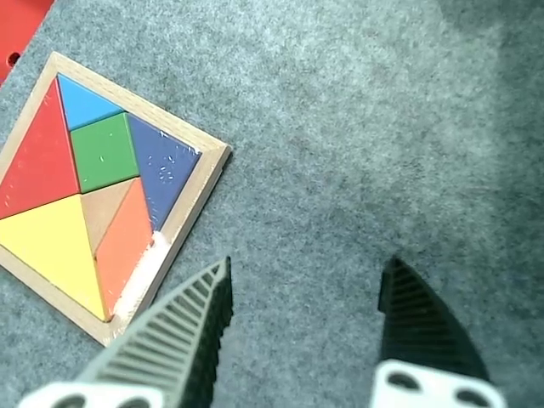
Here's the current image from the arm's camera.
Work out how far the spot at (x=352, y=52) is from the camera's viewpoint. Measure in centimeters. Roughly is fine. 20 centimeters
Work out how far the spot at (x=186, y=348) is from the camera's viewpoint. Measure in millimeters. 86 millimeters
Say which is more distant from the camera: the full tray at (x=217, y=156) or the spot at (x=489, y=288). The full tray at (x=217, y=156)
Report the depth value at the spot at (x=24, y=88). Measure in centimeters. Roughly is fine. 25 centimeters
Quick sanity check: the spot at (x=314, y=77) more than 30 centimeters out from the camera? No
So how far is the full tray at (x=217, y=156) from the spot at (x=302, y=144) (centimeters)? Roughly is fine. 4 centimeters
